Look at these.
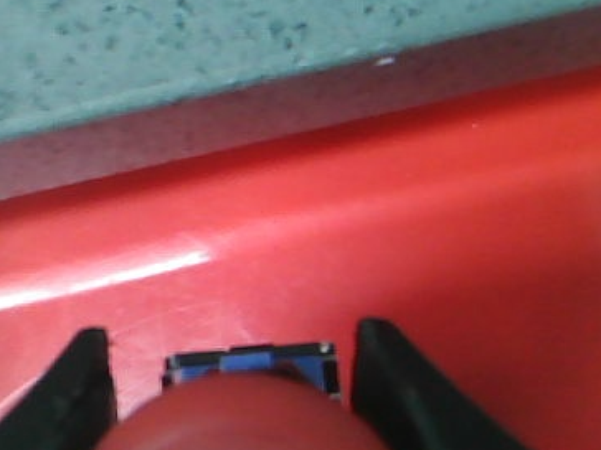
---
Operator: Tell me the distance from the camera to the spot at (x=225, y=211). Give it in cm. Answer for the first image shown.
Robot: 23.4
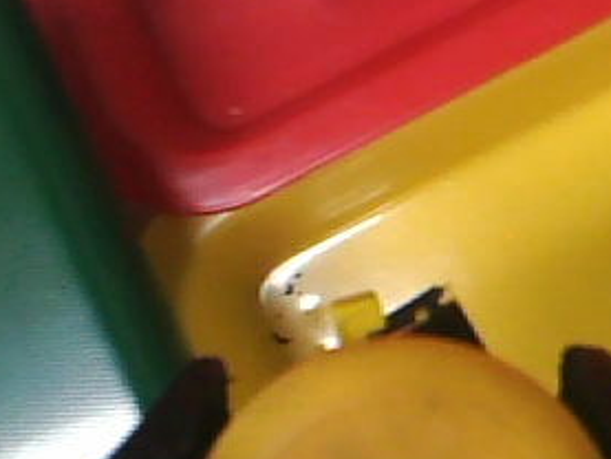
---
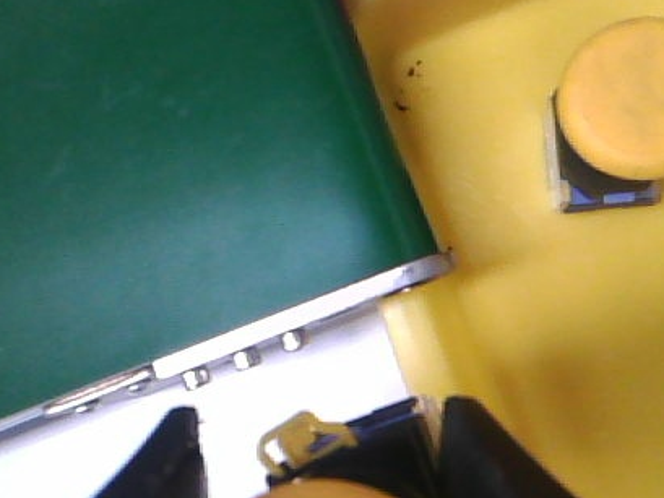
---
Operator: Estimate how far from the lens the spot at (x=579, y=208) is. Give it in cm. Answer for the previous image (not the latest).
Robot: 26.2
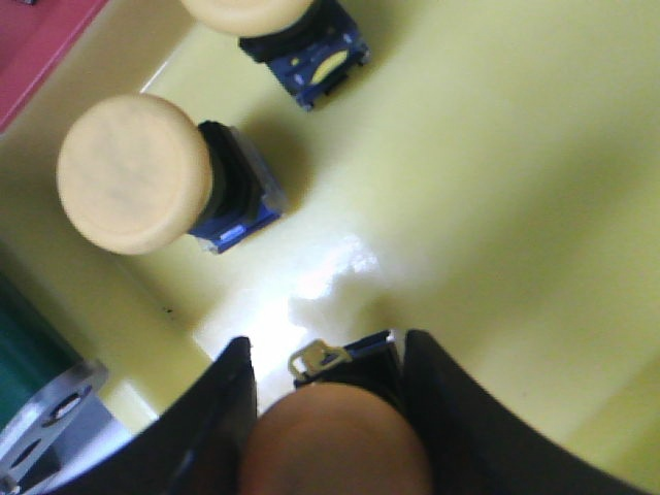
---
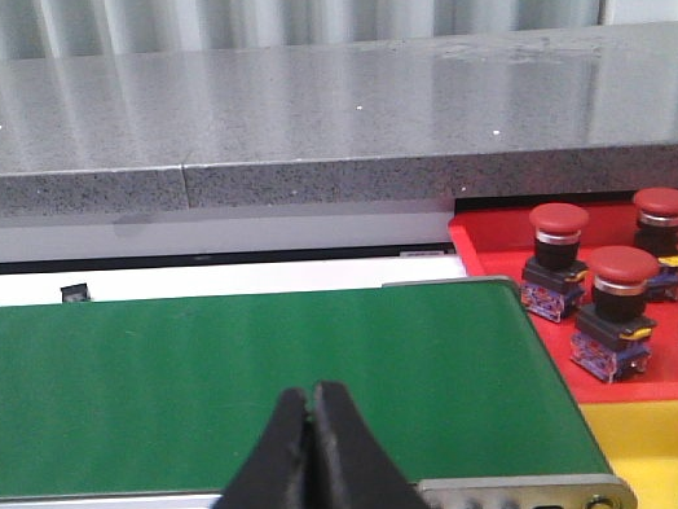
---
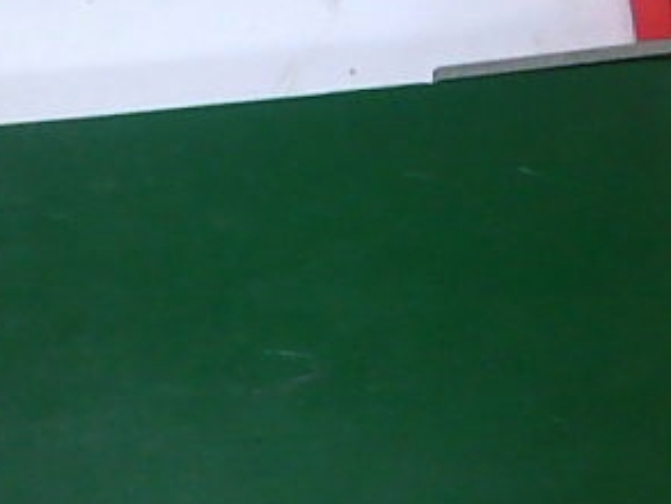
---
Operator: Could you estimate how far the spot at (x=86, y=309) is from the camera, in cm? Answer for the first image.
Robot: 23.0
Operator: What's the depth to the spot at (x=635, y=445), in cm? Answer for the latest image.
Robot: 27.6
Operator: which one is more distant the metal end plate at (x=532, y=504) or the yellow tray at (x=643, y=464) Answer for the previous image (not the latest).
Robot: yellow tray
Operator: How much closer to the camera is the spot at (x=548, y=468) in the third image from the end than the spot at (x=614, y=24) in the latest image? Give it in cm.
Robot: 35.5
